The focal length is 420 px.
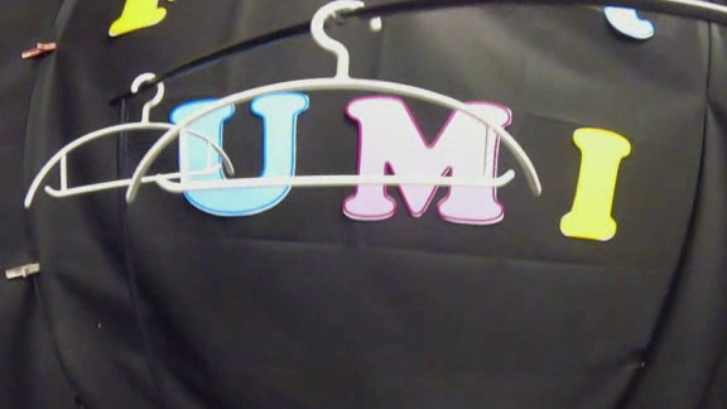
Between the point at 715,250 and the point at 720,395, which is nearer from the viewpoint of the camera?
the point at 720,395

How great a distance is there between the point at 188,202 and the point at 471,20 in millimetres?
800

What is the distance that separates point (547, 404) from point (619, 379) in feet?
0.817

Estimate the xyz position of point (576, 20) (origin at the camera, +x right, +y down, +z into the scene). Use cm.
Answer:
(49.4, -55.8, 82.2)

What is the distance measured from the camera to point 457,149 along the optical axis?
869mm

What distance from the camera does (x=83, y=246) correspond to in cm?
91.4

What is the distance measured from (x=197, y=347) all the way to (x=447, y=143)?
0.845m

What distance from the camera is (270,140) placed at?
2.856ft

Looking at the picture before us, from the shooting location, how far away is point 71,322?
918 millimetres

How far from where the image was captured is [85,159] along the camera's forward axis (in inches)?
35.64

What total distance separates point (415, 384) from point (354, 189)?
22.67 inches

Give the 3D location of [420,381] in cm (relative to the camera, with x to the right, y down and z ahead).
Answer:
(14.2, 50.8, 93.0)

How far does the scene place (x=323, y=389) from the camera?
94.6 centimetres

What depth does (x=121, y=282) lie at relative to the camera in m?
0.932

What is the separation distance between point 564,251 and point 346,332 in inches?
22.88

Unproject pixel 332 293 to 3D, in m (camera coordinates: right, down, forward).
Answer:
(-0.074, 0.231, 0.915)

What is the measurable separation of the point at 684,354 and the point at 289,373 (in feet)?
3.600

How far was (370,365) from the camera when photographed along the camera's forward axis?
0.931m

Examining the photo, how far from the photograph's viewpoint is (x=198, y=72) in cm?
85.7
